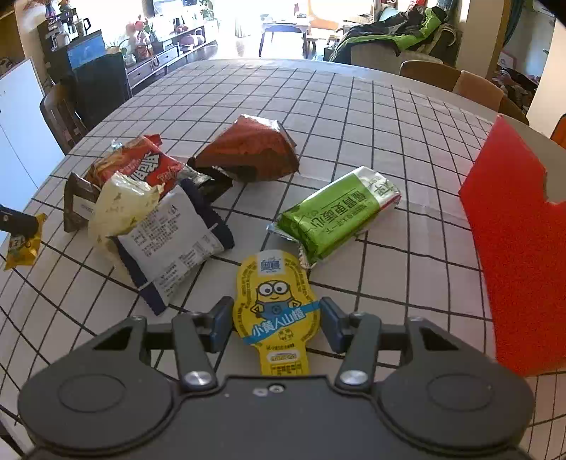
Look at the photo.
Please report how much more distance separates the camera from the spot at 264,40 than from the spot at 101,113. [inches] Tell me briefly. Answer: Looks like 76.0 inches.
How far away from the viewer does the spot at 382,103 sit, in inches? Answer in a sentence. Answer: The depth is 14.3 inches.
I need to know: is the spot at 331,316 nearer the camera than the spot at 131,243 is? Write 1 for yes and 0 for no. Answer: 1
What depth would a depth sensor at the camera report for the spot at 402,197, in inches? Tell me briefly. Answer: Maybe 9.3 inches.
How far from the camera would you say the spot at 342,93 is, in inches? Tell me briefly. Answer: Maybe 14.7 inches.
How far off is the spot at 402,197 from the spot at 382,103, in inches? Tell me briefly. Answer: Approximately 9.0 inches.
